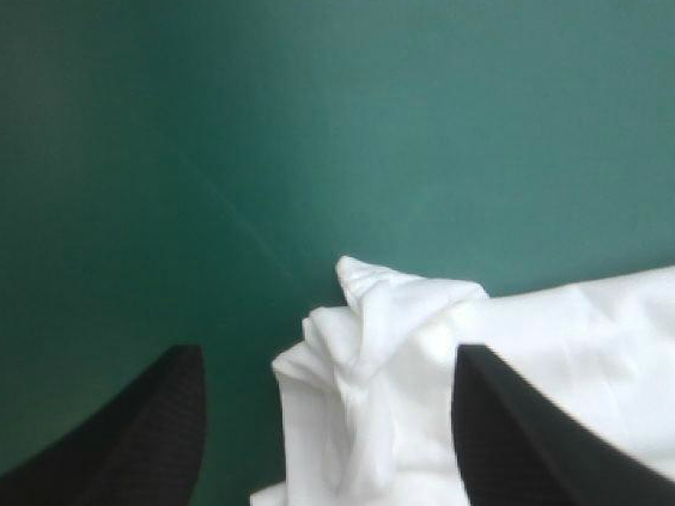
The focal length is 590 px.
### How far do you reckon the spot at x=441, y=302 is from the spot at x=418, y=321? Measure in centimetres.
It comes to 1.3 centimetres.

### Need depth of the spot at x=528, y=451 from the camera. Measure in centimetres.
The camera is 8.2 centimetres from the spot at x=528, y=451.

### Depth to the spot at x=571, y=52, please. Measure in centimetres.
Approximately 24.6 centimetres.

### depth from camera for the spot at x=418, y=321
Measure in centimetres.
22.1 centimetres or so.

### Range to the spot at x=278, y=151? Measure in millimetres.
250 millimetres, roughly.

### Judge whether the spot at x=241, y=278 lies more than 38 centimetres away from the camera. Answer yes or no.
No

